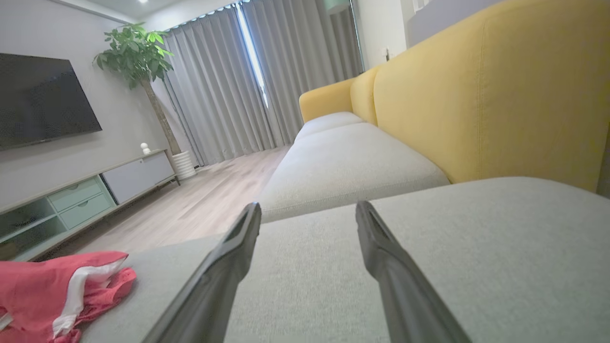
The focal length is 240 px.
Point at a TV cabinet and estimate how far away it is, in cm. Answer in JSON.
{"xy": [81, 195], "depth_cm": 183.6}
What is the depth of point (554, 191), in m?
0.35
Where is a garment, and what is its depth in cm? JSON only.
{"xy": [57, 291], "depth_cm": 31.5}
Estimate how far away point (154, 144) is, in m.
3.15
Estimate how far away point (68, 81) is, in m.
2.13
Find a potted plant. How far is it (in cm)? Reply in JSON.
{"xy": [138, 62], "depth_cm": 273.5}
